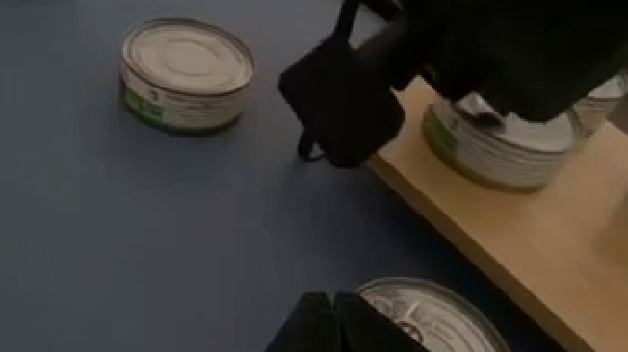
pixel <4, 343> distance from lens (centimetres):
25.5
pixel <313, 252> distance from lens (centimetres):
34.4
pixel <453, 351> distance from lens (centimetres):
28.1
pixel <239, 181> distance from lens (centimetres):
37.1
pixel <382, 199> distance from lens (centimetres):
39.5
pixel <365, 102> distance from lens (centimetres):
28.1
